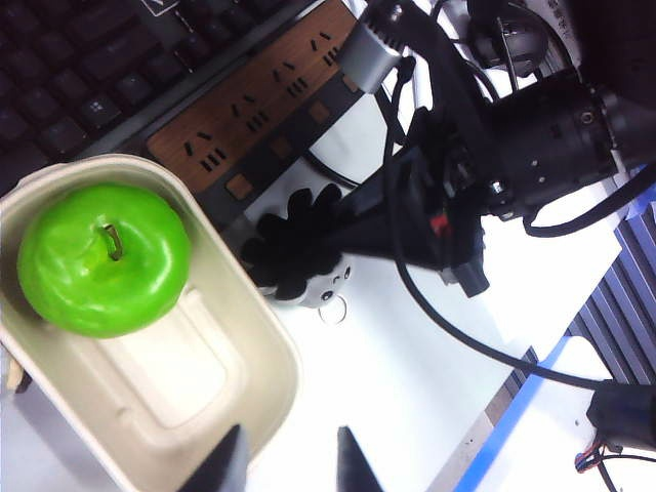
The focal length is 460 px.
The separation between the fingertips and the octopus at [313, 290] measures 20.2 centimetres.
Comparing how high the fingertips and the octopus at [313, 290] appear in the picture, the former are lower.
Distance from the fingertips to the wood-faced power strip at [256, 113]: 25.5 centimetres.
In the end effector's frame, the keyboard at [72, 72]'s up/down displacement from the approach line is 4.0 centimetres up.
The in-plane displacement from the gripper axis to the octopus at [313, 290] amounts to 0.8 centimetres left and 8.9 centimetres down.
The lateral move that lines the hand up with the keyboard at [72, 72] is 13.4 centimetres left.
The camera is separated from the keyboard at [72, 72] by 25.0 centimetres.
